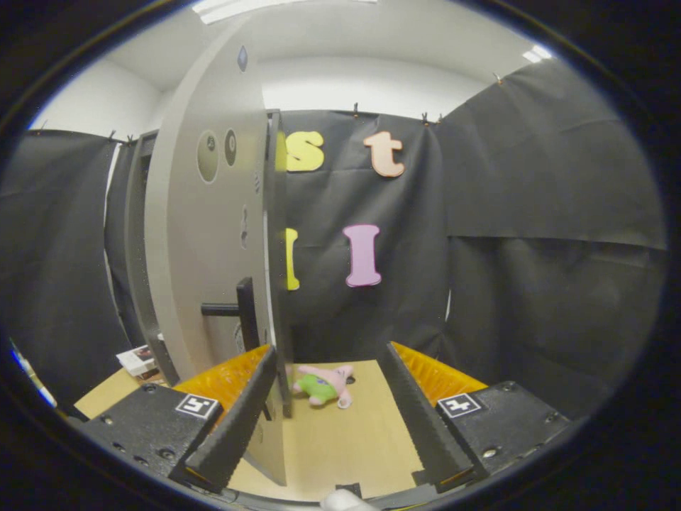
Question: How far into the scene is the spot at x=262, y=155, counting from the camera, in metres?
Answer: 0.415 metres

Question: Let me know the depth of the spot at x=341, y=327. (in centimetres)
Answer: 107.7 centimetres

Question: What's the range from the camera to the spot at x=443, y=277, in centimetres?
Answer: 108.6 centimetres

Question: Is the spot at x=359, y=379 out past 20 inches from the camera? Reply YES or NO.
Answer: YES

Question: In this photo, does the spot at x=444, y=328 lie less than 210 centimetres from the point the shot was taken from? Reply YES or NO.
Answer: YES

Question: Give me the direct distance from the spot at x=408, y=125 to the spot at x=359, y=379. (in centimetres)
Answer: 143.3 centimetres

